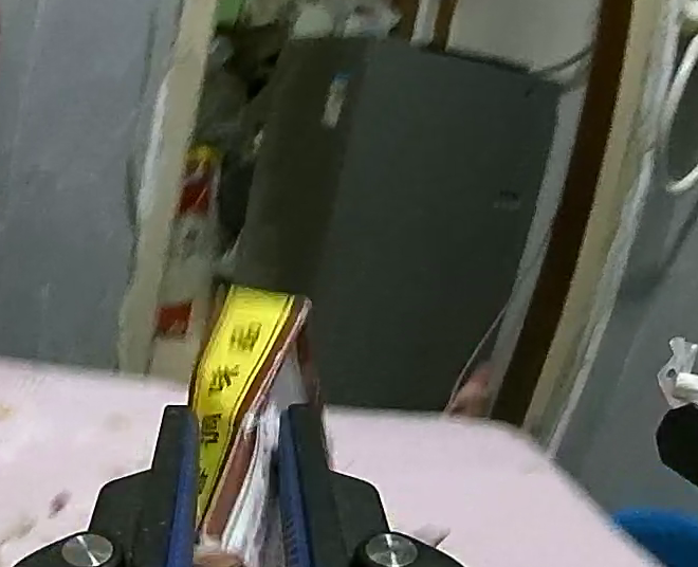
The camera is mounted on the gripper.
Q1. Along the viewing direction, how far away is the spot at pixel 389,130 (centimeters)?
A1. 121.4 cm from the camera.

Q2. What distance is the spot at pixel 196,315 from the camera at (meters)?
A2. Around 1.758 m.

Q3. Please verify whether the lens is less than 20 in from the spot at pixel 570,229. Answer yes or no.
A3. no

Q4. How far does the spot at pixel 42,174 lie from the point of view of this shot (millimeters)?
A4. 690 mm from the camera.

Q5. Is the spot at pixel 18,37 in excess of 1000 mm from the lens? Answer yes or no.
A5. no

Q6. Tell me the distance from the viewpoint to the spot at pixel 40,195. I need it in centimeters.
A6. It's 69.6 cm away.

